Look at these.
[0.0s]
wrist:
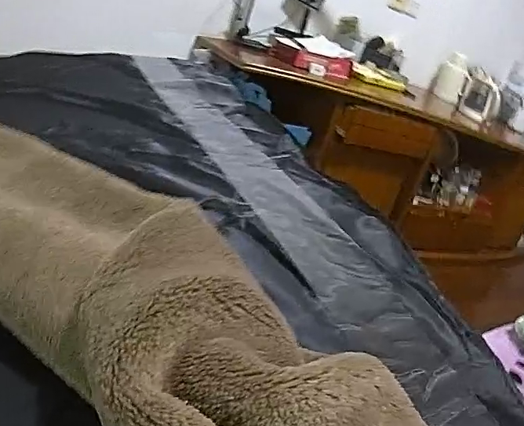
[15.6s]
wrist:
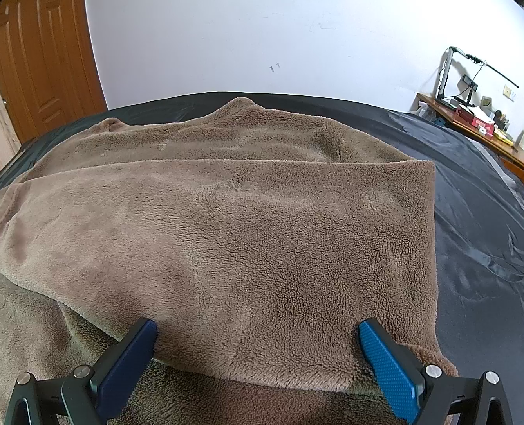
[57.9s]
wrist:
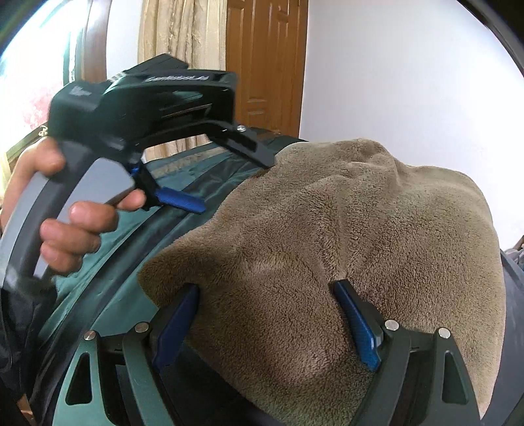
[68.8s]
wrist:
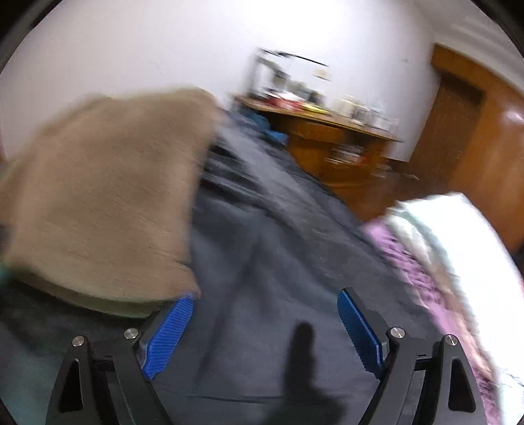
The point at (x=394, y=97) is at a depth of 6.4 ft.
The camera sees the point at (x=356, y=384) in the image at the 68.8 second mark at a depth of 0.3 ft.
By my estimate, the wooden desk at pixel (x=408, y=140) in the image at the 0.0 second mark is 5.2 ft from the camera.
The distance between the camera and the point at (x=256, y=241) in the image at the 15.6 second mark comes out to 0.4 ft.
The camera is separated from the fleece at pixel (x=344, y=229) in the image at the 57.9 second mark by 0.4 ft.
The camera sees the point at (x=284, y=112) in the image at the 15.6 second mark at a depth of 0.8 ft.
